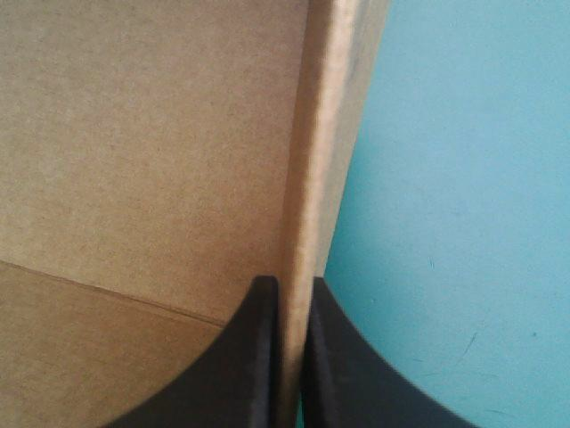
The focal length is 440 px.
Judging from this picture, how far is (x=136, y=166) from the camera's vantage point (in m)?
0.197

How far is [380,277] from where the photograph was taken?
30.4 centimetres

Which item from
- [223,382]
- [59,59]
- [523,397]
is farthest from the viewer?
[523,397]

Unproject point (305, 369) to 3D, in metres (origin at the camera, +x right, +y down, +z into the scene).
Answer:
(0.005, 0.039, 0.098)

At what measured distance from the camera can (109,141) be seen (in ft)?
0.647

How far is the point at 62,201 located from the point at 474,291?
25.3 cm

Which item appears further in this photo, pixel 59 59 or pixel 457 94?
pixel 457 94

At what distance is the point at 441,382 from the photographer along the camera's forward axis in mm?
287

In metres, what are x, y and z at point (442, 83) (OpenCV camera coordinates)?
(0.114, -0.079, 0.319)

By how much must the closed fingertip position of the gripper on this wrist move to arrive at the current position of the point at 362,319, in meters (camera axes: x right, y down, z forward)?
(0.052, 0.054, 0.180)

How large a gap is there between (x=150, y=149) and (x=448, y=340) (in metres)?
0.225

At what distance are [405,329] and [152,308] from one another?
0.173 m

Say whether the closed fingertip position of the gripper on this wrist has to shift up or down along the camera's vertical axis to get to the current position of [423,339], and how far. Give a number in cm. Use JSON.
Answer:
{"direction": "down", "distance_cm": 6.5}

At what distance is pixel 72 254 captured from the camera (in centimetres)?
21.1

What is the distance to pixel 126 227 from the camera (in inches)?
7.99

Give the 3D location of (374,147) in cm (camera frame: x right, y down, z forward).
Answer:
(6.5, -3.3, 31.9)

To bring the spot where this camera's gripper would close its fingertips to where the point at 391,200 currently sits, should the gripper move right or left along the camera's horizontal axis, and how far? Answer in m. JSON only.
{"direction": "right", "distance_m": 0.075}

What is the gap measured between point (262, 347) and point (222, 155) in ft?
0.381

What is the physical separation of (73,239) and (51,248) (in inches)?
0.52

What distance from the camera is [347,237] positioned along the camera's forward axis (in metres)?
0.312

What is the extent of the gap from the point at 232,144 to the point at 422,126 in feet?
0.589

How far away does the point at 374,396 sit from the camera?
2.68 inches

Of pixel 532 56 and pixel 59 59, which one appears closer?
pixel 59 59

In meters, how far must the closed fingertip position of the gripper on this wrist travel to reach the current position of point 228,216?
0.078

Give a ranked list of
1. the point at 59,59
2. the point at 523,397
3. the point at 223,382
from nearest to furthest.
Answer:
1. the point at 223,382
2. the point at 59,59
3. the point at 523,397

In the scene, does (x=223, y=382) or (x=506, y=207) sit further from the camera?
(x=506, y=207)

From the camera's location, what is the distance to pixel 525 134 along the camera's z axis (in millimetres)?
305
